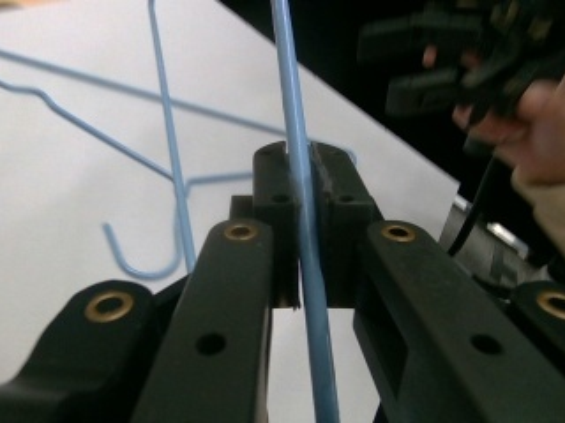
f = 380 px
Determine whether the spot at (161, 136) is positioned at a distance of less than 150 mm from the camera.
A) Yes
B) No
Answer: B) No
How far does the camera sit from the spot at (555, 207)?
A) 322 mm
B) 221 mm
Answer: A) 322 mm
Along the viewing direction, how far away is the spot at (422, 200)?
A) 1002 mm
B) 467 mm
C) 2153 mm
Answer: B) 467 mm
does the spot at (22, 289) exceed 600 mm in distance from the camera
A) No
B) Yes
Answer: A) No
How far apart, point to point, are the spot at (122, 215) and the spot at (555, 207)?
A) 619 mm
B) 1887 mm
C) 354 mm
D) 1081 mm
Answer: C) 354 mm
How far away from the viewer does the spot at (83, 36) sit?
A) 260 mm
B) 398 mm
Answer: B) 398 mm
Compute the norm of the vector from the spot at (422, 200) to the spot at (161, 136).
A) 195 mm
B) 309 mm
C) 123 mm
D) 78 mm
Answer: B) 309 mm
What is the Euclidean distance between the spot at (22, 289) and the spot at (83, 36)?
A) 604 mm
B) 287 mm
Answer: B) 287 mm
